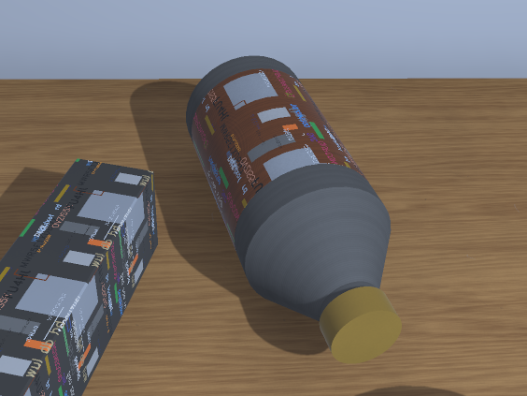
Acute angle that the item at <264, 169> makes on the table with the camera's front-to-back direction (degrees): 19 deg
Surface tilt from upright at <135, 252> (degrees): 0 deg
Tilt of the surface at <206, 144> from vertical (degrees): 17 deg
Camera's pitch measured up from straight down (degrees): 51 deg
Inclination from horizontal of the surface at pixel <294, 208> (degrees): 42 deg
